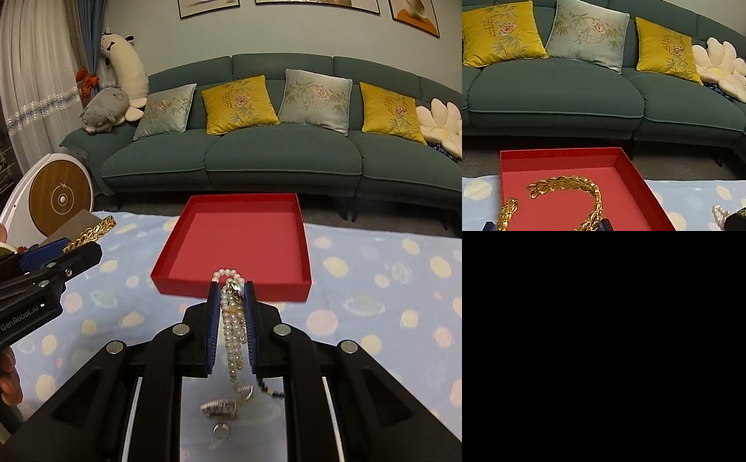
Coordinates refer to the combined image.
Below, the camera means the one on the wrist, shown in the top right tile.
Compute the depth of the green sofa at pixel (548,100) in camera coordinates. 87.9 centimetres
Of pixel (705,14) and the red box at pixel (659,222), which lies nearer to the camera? the red box at pixel (659,222)
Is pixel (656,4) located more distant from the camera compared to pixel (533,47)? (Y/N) Y
